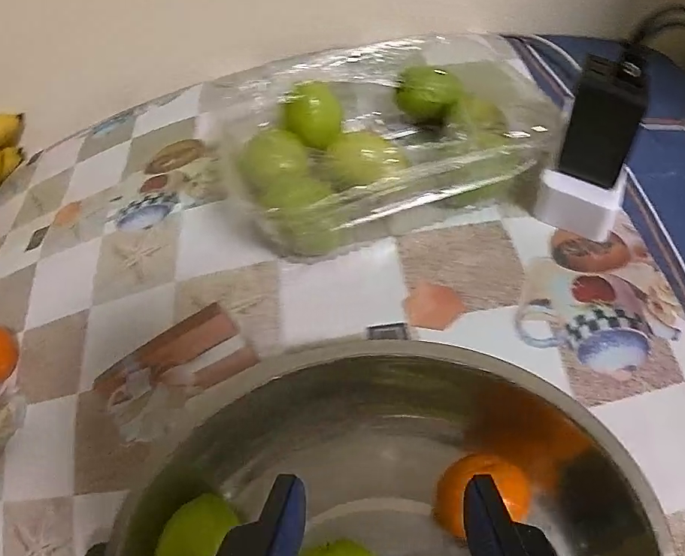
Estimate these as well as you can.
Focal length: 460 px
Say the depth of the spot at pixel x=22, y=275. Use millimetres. It's 312 millimeters away.
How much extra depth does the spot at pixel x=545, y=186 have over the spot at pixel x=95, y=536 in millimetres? The gap is 55 millimeters.
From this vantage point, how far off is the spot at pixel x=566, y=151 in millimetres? 227 millimeters or so.
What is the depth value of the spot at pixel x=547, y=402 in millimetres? About 164 millimeters.
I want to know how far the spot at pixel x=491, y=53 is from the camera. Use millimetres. Maybe 324 millimeters.
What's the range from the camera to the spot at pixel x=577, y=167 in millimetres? I'd say 230 millimeters.
